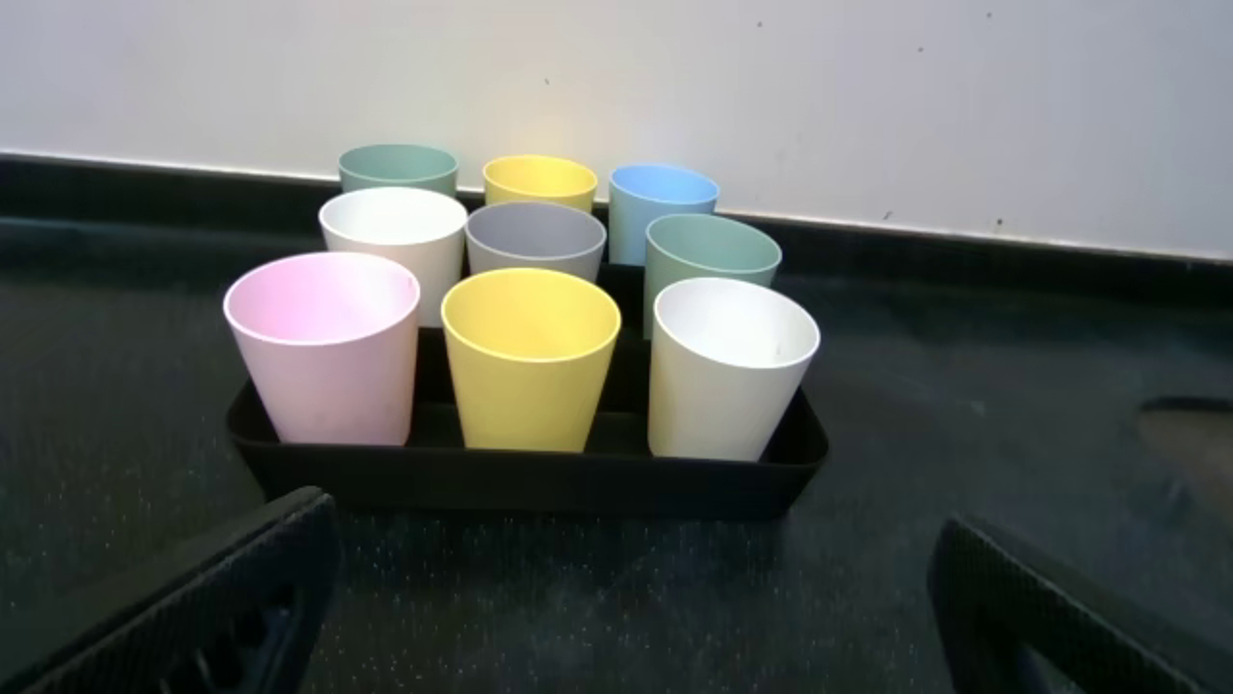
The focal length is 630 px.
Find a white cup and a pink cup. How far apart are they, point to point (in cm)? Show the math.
White cup: pixel (729, 367), depth ~ 24.4 cm
Pink cup: pixel (324, 347), depth ~ 23.1 cm
Offset in the image plane ~ 15.2 cm
Depth offset = 24.4 - 23.1 = 1.3 cm
Straight-line distance = sqrt(offset in the image plane**2 + depth offset**2) = sqrt(15.2**2 + 1.3**2) = 15.3 cm
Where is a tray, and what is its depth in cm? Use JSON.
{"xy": [521, 479], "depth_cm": 26.6}
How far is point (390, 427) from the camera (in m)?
0.28
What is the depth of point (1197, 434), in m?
0.40
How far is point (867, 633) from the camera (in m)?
0.25
